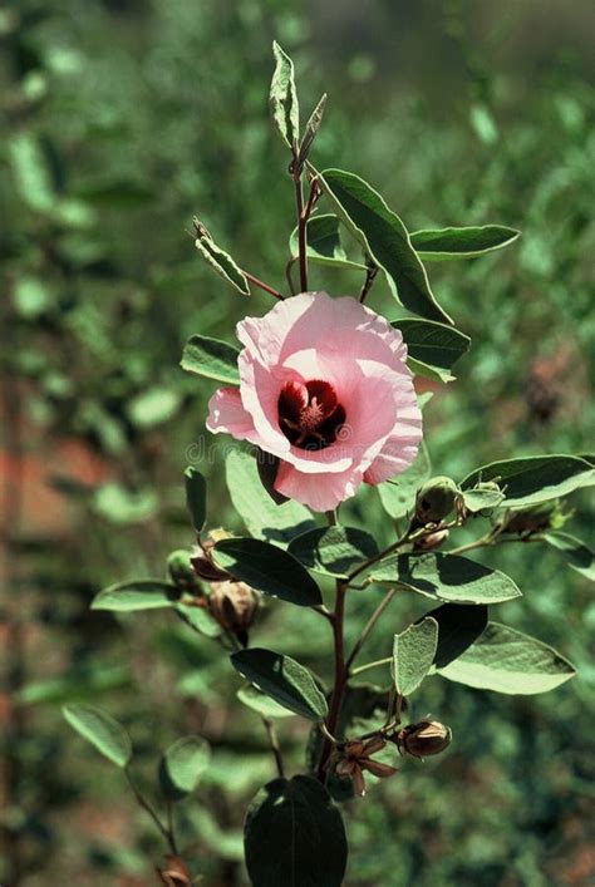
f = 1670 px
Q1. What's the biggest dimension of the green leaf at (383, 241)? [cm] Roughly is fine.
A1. 6 cm

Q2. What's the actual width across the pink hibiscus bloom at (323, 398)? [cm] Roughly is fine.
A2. 7 cm

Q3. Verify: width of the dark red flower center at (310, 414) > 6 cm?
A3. no

